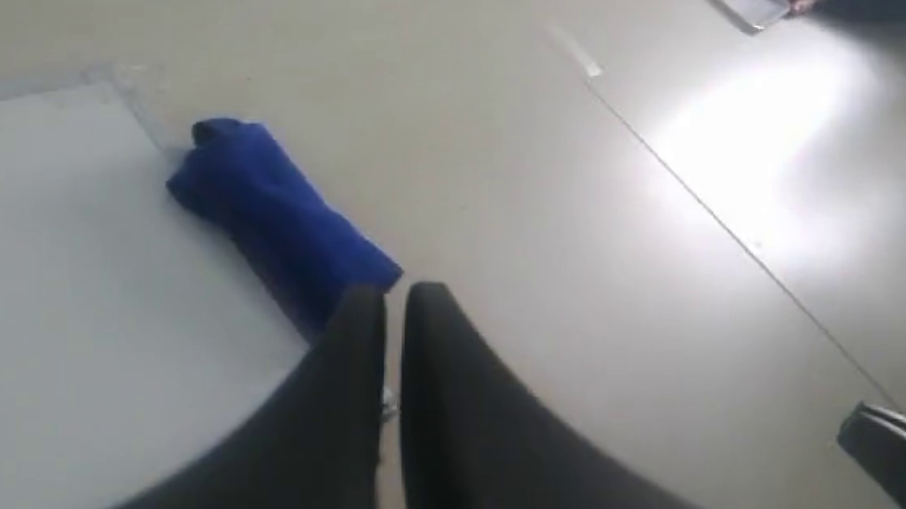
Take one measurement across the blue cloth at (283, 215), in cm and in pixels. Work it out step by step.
Actual size ≈ 6.3 cm
Edge pixels: (243, 255), (313, 187)
Size in the image = √((313 − 243)² + (255 − 187)²) = 98 px
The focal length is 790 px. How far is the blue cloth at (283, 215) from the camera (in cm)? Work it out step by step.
Depth = focal length × actual size ÷ size in the image = 790 × 6.3 ÷ 98 = 50.8 cm
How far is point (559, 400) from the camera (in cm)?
54.8
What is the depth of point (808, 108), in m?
1.105
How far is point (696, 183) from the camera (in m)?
0.830
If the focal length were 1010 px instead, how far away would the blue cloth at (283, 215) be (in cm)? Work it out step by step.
Depth = focal length × actual size ÷ size in the image = 1010 × 6.3 ÷ 98 = 64.9 cm
